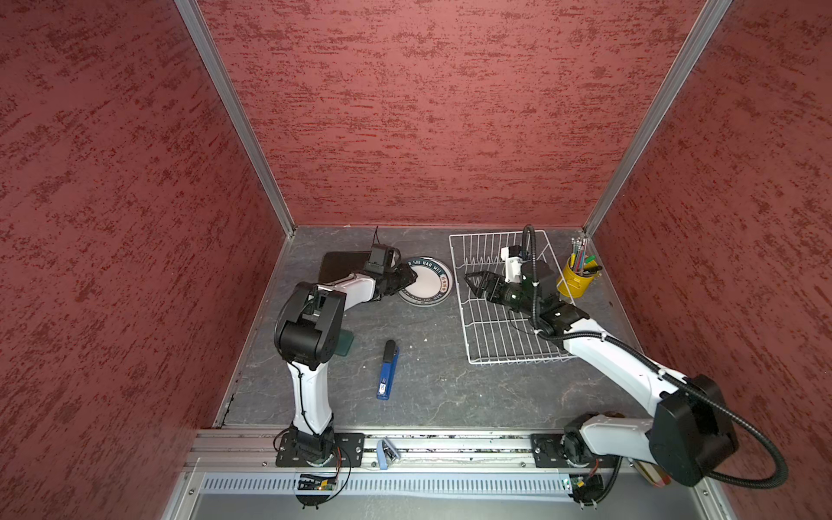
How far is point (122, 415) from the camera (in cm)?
58.0
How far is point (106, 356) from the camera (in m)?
0.550
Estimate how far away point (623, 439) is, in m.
0.546
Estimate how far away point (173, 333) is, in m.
0.695
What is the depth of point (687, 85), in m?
0.835
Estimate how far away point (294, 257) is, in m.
1.159
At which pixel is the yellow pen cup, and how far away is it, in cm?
(575, 285), 98.7 cm
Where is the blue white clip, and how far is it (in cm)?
(386, 452), 73.3 cm
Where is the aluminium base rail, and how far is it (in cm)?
(438, 466), 74.0 cm
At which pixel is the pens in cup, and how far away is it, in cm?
(581, 264), 99.3 cm
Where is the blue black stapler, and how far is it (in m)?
(391, 350), 0.872 m
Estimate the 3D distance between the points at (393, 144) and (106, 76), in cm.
64.4
